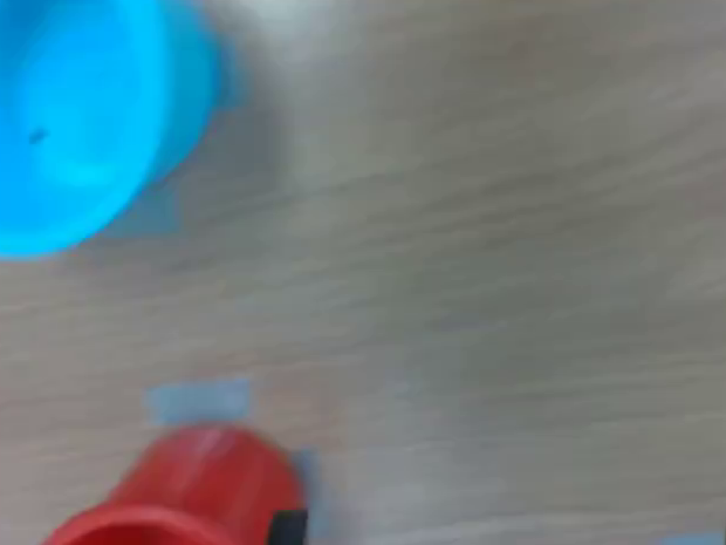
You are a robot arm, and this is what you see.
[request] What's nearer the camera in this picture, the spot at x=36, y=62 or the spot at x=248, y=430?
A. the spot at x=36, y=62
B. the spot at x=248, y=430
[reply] A
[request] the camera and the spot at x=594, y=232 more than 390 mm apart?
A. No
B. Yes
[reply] A
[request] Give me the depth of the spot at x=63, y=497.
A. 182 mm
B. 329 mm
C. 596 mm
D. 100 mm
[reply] B
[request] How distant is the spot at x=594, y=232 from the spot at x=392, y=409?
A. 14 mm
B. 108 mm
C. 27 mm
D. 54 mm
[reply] B
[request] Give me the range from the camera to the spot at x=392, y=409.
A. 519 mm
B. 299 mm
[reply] B
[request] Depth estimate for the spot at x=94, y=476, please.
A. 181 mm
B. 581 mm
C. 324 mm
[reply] C
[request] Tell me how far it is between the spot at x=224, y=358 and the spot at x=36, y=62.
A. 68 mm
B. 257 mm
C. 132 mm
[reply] C
